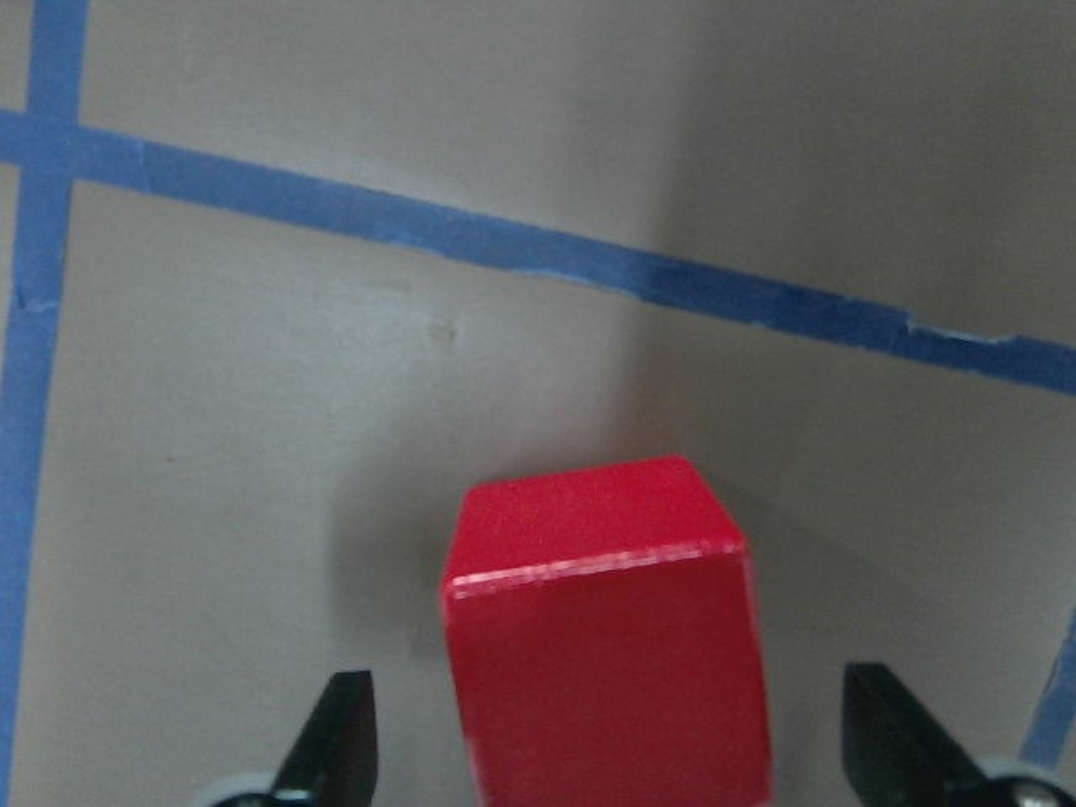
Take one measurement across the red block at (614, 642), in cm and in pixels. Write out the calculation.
Actual size ≈ 4.8 cm
Opposite edges: (451, 661), (756, 627)
Apparent size = sqrt((756 - 451)^2 + (661 - 627)^2) = 307 px
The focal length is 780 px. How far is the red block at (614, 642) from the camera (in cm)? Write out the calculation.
Distance from the camera = focal length * actual size / apparent size = 780 * 4.8 / 307 = 12.2 cm
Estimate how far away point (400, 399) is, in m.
0.16
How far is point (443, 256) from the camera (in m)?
0.16
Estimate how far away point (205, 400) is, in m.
0.16
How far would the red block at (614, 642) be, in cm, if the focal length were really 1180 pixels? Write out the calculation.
Distance from the camera = focal length * actual size / apparent size = 1180 * 4.8 / 307 = 18.4 cm
